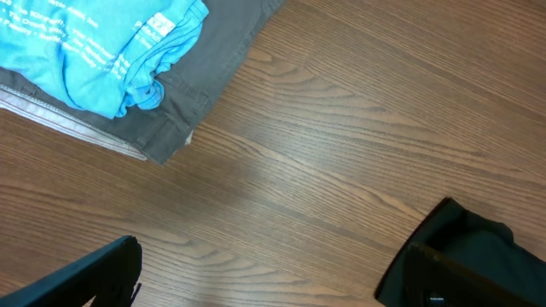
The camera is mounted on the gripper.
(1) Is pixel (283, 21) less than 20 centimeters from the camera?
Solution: No
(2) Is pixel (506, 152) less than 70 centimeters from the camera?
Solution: Yes
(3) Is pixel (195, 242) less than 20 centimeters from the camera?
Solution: No
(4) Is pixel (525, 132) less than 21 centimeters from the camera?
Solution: No
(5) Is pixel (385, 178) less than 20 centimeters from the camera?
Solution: No
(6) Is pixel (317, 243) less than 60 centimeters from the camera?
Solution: Yes
